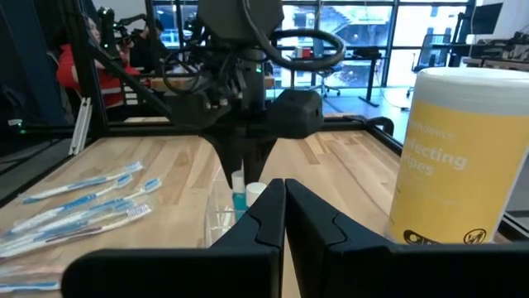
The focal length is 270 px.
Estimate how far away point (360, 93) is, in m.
4.519
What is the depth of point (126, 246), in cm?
34.5
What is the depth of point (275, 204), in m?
0.080
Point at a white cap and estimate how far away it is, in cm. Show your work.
Location: (237, 175)
Edges: (238, 170), (238, 192)
Size in pixels = 192 - 170 = 22 px
Real size: about 2.6 cm
Distance from the camera = focal length * real size / size in pixels = 270 * 2.6 / 22 = 31.9 cm
